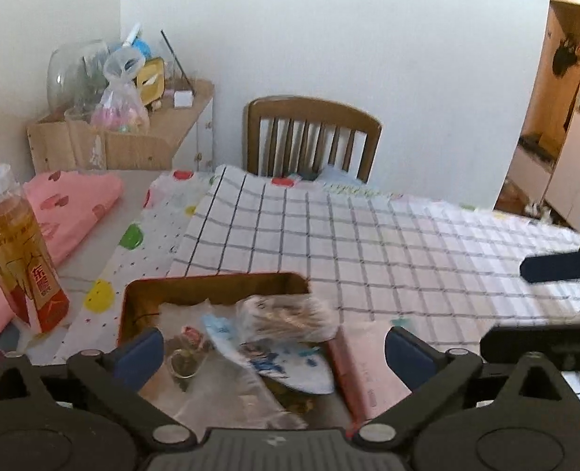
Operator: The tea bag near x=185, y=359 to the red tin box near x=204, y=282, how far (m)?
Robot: about 0.106 m
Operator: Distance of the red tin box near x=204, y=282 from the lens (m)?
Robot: about 0.344 m
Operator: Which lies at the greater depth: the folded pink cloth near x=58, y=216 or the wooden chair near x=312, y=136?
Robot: the wooden chair
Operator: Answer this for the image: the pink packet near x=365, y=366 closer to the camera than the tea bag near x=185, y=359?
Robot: no
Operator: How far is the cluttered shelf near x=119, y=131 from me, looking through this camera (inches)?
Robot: about 24.5 in
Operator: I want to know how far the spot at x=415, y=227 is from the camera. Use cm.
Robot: about 58.5 cm
